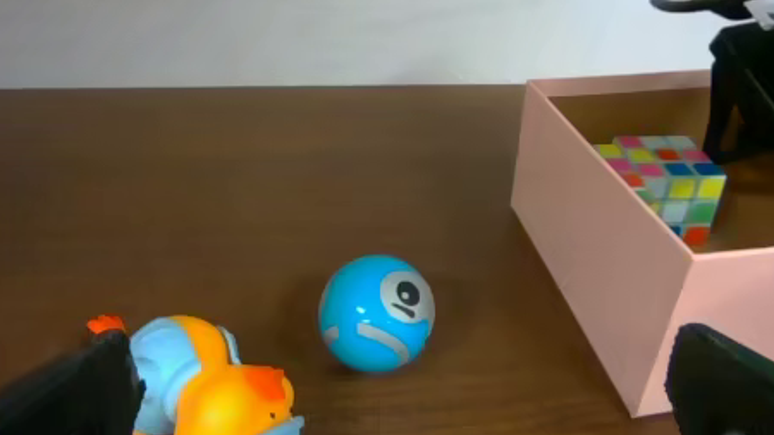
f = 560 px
Tell which is farther away: the multicoloured cube or the blue ball.
[A] the multicoloured cube [B] the blue ball
Answer:
[A]
For my lab report, what is the width of the blue ball?
[A] 0.586 meters [B] 0.267 meters [C] 0.122 meters [D] 0.056 meters
Answer:
[D]
The blue ball at [375, 301] to the multicoloured cube at [673, 176], how far?
[A] 1.717 meters [B] 0.191 meters [C] 0.826 meters [D] 0.398 meters
Answer:
[B]
